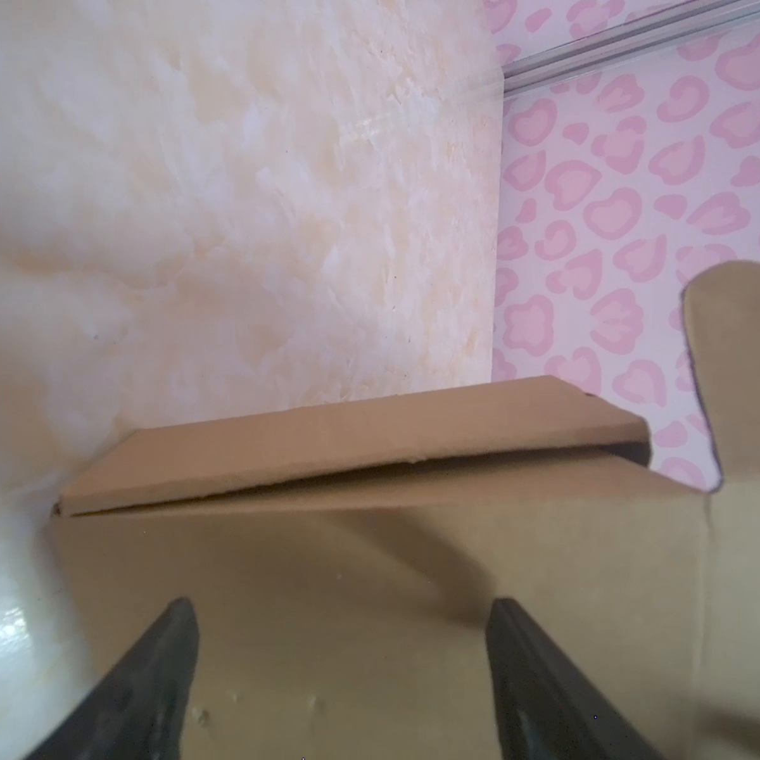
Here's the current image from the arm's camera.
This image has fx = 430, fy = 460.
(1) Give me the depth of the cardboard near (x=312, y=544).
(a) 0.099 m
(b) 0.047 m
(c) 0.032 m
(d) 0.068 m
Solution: (a)
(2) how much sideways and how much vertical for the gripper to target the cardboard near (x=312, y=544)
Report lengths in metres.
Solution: Left: 0.006 m; up: 0.011 m.
